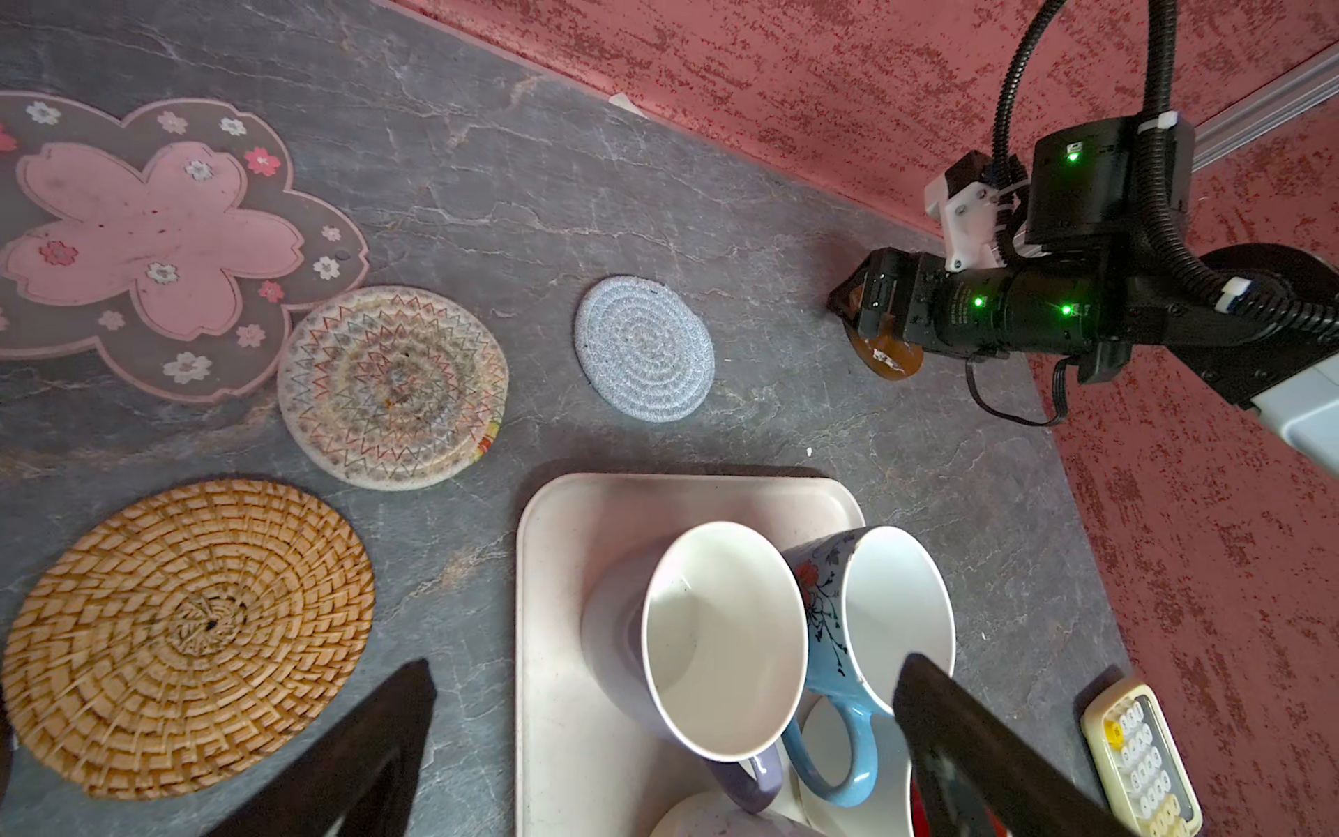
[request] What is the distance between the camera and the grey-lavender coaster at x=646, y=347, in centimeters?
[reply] around 33.2 centimeters
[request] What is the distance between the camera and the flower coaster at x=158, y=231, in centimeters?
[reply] around 21.9 centimeters
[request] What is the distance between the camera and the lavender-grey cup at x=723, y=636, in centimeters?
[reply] around 26.2 centimeters
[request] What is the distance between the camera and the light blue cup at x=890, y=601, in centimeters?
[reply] around 26.1 centimeters
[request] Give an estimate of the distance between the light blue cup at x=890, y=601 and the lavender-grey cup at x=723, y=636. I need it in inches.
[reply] around 3.7 inches
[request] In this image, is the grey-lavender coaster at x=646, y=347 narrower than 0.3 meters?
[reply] yep
